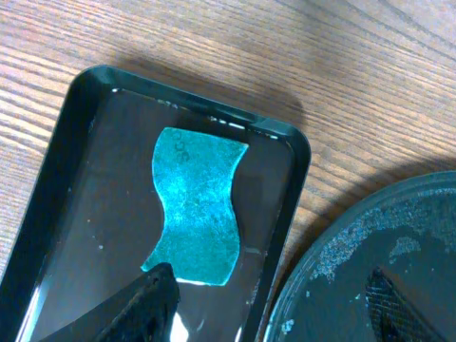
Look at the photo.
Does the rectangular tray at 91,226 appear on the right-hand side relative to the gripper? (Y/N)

N

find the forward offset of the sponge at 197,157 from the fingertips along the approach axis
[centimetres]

15.0

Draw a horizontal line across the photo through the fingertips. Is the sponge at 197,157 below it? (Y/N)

N

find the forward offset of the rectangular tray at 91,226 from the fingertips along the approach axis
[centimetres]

13.9

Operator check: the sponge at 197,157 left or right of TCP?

left

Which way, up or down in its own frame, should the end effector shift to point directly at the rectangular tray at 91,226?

down

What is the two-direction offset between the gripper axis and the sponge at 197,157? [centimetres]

left 5.8 and down 2.3

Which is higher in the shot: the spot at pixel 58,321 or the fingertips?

the fingertips

